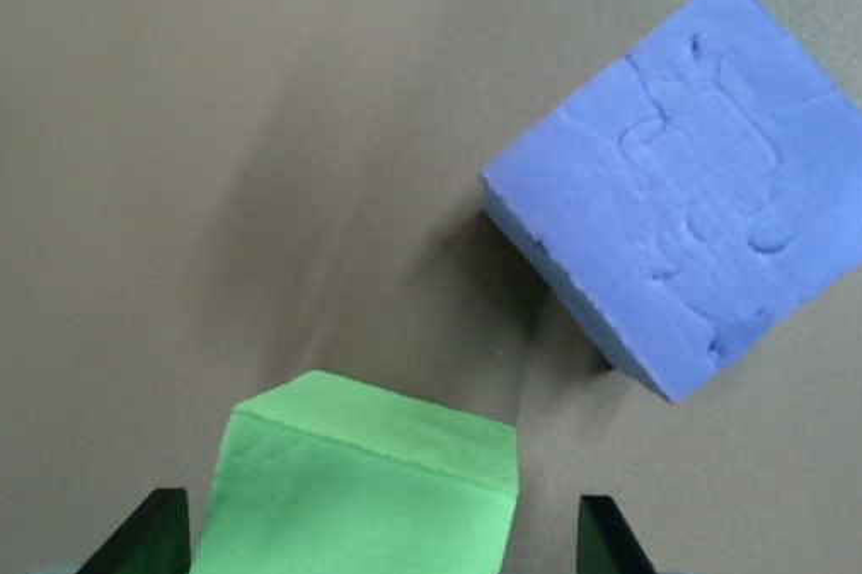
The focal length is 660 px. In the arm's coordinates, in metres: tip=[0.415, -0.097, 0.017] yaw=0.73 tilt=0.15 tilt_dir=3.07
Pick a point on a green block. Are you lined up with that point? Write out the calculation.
Green block: pixel (358, 520)
Spot straight below the gripper: (384, 529)
Gap right in the picture ≈ 0.001 m
Gap up in the picture ≈ 0.014 m
Picture right, in the arm's axes = (cos(yaw), sin(yaw)) = (cos(0.73), sin(0.73)) = (0.745, 0.667)
Picture up, in the arm's axes = (-sin(yaw), cos(yaw)) = (-0.667, 0.745)
Move = gap right × picture right + gap up × picture up = 0.001 × (0.745, 0.667) + 0.014 × (-0.667, 0.745) = (-0.009, 0.011) m
Goal = tip + move = (0.415, -0.097) + (-0.009, 0.011) = (0.406, -0.086) m
Length of the move = √((-0.009)² + 0.011²) = 0.014 m
Lined up (within 0.02 m)? 0.014 < 0.02, so yes
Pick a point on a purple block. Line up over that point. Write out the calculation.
Purple block: pixel (699, 191)
Spot straight below the gripper: (384, 529)
Gap right in the picture ≈ 0.068 m
Gap up in the picture ≈ 0.077 m
Picture right, in the arm's axes = (cos(yaw), sin(yaw)) = (cos(0.73), sin(0.73)) = (0.745, 0.667)
Picture up, in the arm's axes = (-sin(yaw), cos(yaw)) = (-0.667, 0.745)
Move = gap right × picture right + gap up × picture up = 0.068 × (0.745, 0.667) + 0.077 × (-0.667, 0.745) = (-0.001, 0.103) m
Goal = tip + move = (0.415, -0.097) + (-0.001, 0.103) = (0.414, 0.006) m
Length of the move = √((-0.001)² + 0.103²) = 0.103 m
Lined up before the move (within 0.02 m)? 0.103 ≥ 0.02, so no
